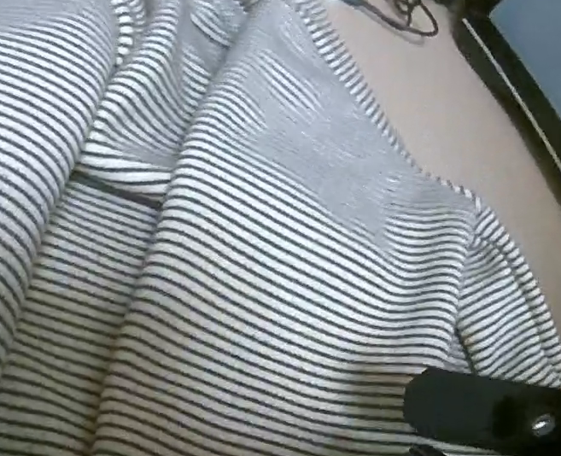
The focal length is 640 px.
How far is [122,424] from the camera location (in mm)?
146

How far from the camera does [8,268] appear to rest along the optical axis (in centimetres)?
13.9

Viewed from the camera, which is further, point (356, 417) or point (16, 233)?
point (356, 417)

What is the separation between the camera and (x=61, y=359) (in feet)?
0.500

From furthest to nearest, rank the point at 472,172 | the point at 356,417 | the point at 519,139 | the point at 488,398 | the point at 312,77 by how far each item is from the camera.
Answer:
the point at 519,139 → the point at 472,172 → the point at 312,77 → the point at 356,417 → the point at 488,398

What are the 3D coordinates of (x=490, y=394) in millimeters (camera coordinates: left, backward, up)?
(-50, -139, -37)

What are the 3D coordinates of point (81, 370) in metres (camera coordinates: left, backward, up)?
(0.051, -0.153, -0.036)

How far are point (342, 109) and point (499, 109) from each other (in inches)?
10.51

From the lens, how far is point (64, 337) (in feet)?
0.512

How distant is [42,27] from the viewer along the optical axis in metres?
0.179

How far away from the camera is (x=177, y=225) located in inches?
7.07

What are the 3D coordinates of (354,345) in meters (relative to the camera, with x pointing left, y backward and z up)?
(-0.024, -0.201, -0.037)

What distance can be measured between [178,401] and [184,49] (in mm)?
133

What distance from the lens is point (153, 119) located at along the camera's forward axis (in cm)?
19.8

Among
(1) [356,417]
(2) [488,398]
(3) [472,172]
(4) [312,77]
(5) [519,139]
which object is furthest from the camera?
(5) [519,139]

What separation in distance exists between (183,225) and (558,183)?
38.3 cm

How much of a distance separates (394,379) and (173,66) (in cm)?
13.0

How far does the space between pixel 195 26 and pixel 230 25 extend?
0.067ft

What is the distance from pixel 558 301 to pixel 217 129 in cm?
25.0

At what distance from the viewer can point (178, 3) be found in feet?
0.773

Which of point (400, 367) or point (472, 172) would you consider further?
point (472, 172)

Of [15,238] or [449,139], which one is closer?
[15,238]

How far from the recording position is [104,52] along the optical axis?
0.192 meters
